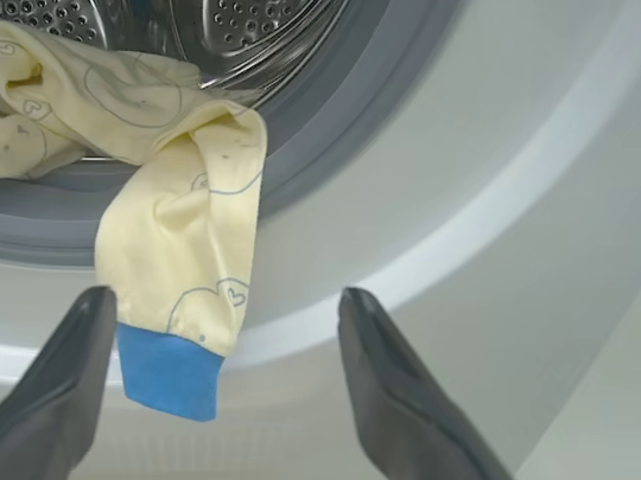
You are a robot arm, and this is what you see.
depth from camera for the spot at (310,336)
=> 319 mm
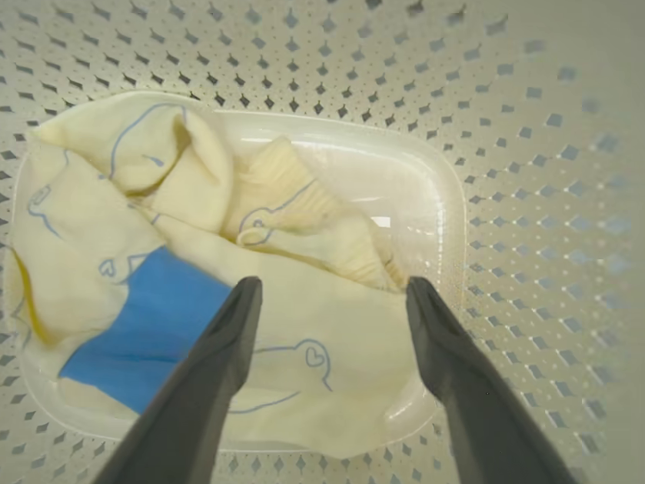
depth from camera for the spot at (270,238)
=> 185 mm
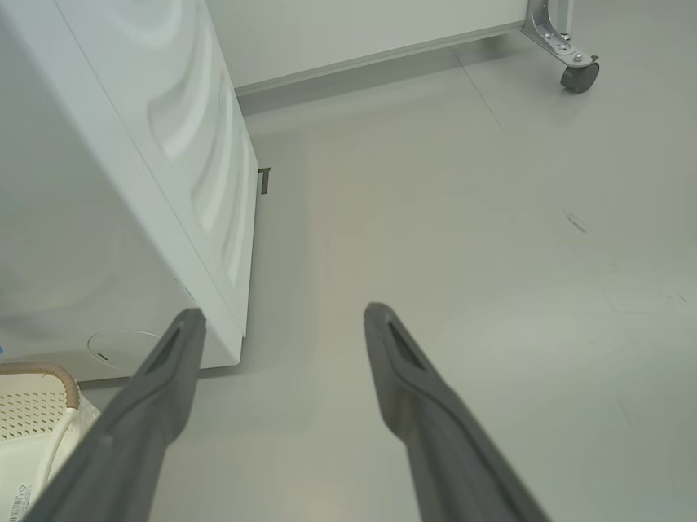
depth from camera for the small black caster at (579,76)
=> 759 mm
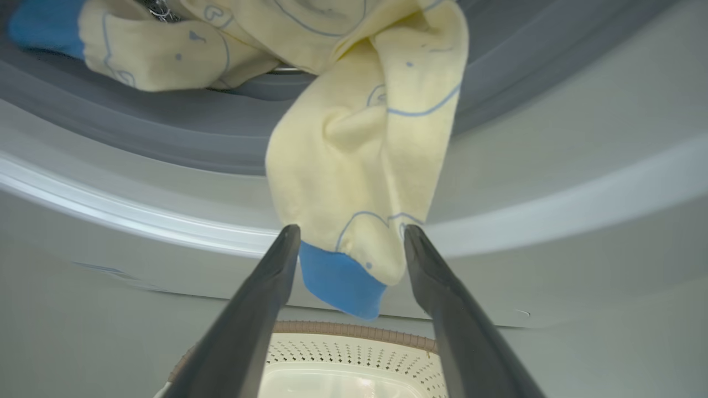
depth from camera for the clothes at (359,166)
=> 108 mm
